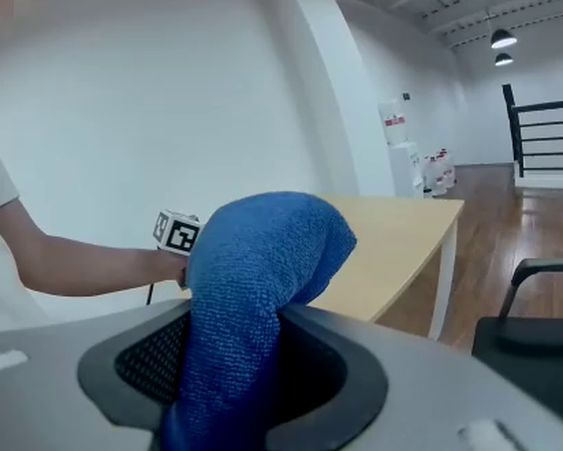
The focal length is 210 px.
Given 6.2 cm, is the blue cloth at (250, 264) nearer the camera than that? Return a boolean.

False

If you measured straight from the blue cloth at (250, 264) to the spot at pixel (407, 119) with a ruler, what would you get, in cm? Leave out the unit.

313

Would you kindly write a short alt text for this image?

A gripper holding a blue towel in a bright room with a pale wooden table.

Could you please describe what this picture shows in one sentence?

A blue cloth is held up close to the camera by a gripper, with a light wooden table, a person's arm holding a device with a black-and-white marker cube, and a white-walled room with a wooden floor behind it.

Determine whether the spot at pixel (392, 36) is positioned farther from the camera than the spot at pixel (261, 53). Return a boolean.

True

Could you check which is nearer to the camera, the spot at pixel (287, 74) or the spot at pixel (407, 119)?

spot at pixel (287, 74)

